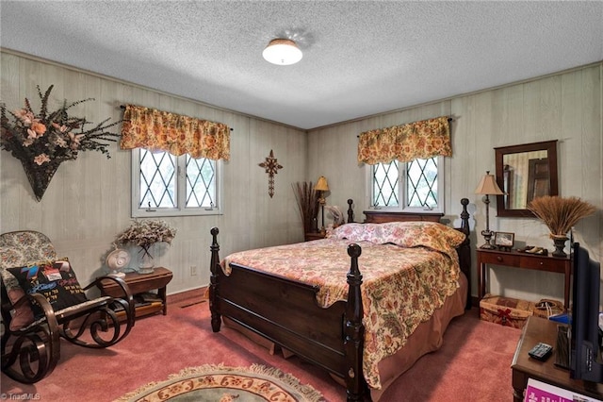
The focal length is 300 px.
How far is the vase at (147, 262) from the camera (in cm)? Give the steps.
Edge pixels: (148, 248), (145, 274)
Actual span parallel to the image plane ≈ 28.9 cm
Span in the image = sqrt((148 - 145)^2 + (274 - 248)^2) = 26 px
Depth = focal length * actual span / span in the image = 300 * 28.9 / 26 = 333.5 cm
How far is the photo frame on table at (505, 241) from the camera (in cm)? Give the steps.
Edge pixels: (493, 241), (514, 241)
Actual span parallel to the image plane ≈ 22.8 cm
Span in the image = 514 - 493 = 21 px
Depth = focal length * actual span / span in the image = 300 * 22.8 / 21 = 325.7 cm
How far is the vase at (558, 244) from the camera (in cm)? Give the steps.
Edge pixels: (559, 235), (559, 256)
Actual span parallel to the image plane ≈ 19.6 cm
Span in the image = 256 - 235 = 21 px
Depth = focal length * actual span / span in the image = 300 * 19.6 / 21 = 280.0 cm
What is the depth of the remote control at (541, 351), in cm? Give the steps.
Edge pixels: (528, 352), (552, 352)
Actual span parallel to the image plane ≈ 11.5 cm
Span in the image = 552 - 528 = 24 px
Depth = focal length * actual span / span in the image = 300 * 11.5 / 24 = 143.8 cm
